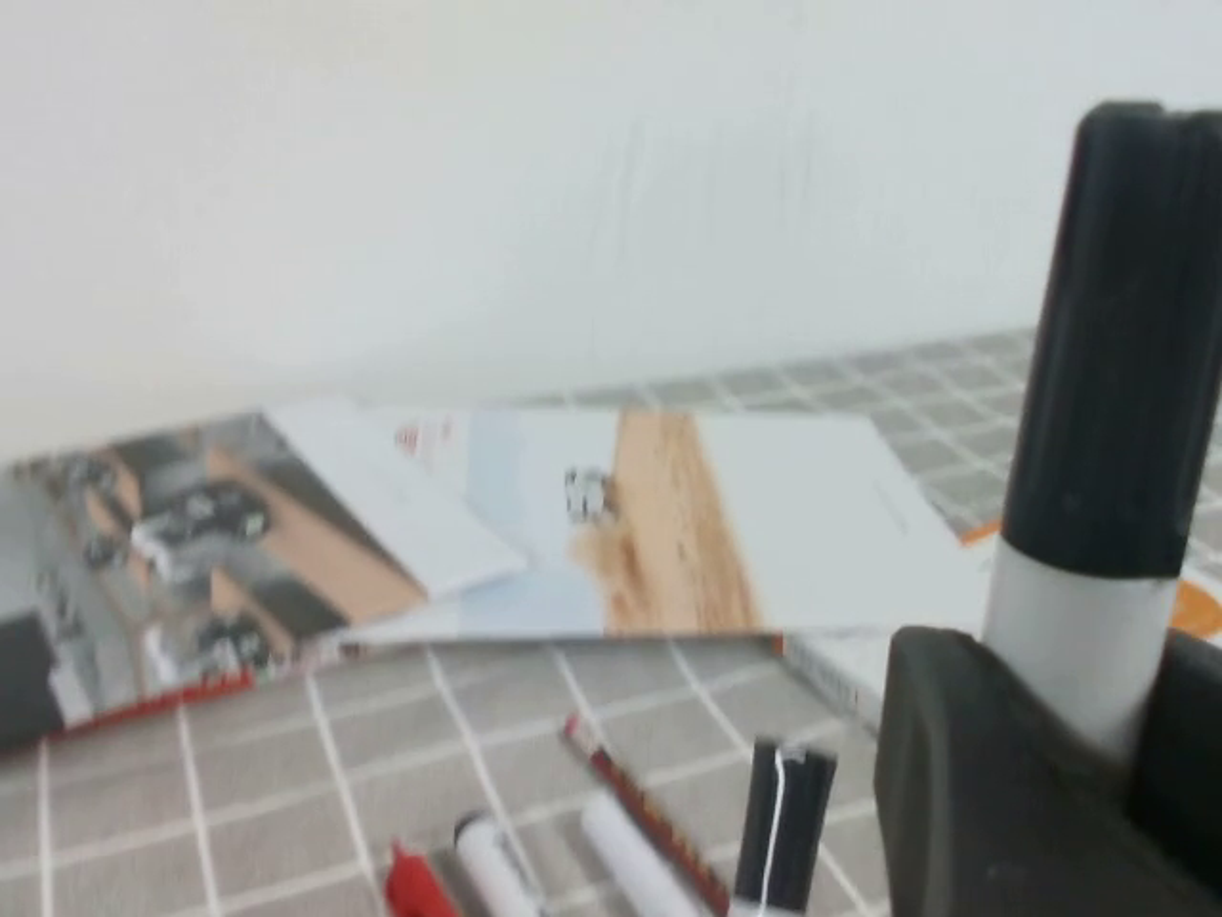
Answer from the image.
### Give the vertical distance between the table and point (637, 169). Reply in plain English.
Measured up from the table, point (637, 169) is at 0.134 m.

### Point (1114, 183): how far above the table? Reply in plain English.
Point (1114, 183) is 0.281 m above the table.

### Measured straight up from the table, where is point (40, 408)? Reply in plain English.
Relative to the table, the height of point (40, 408) is 0.033 m.

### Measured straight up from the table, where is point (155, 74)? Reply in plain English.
Point (155, 74) is 0.194 m above the table.

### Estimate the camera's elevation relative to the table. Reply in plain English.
The lens's height over the table is 0.303 m.

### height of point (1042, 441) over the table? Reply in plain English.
Measured up from the table, point (1042, 441) is at 0.260 m.

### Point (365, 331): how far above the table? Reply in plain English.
Relative to the table, the height of point (365, 331) is 0.054 m.

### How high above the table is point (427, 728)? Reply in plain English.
Point (427, 728) is 0.000 m above the table.

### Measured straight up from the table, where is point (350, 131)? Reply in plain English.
Point (350, 131) is 0.163 m above the table.

